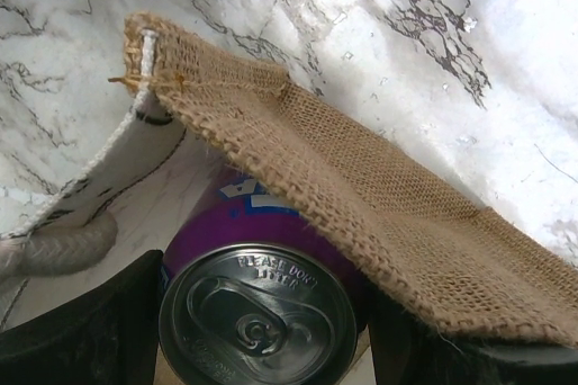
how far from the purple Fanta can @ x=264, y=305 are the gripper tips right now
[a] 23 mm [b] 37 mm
b
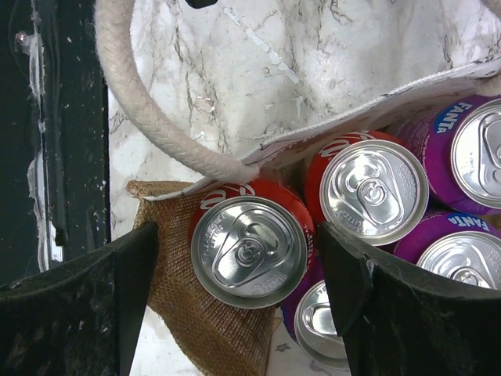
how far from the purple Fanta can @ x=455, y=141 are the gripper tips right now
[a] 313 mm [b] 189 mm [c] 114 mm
c
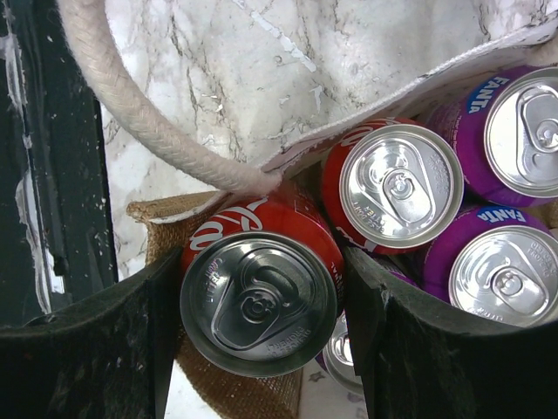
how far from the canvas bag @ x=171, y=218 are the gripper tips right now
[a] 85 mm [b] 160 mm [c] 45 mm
c
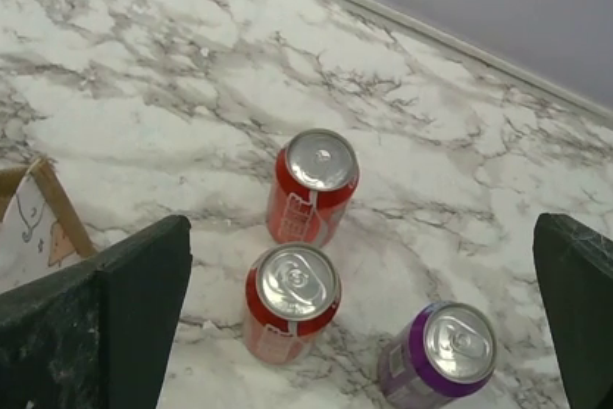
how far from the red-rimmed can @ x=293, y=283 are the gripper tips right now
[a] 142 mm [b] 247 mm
b
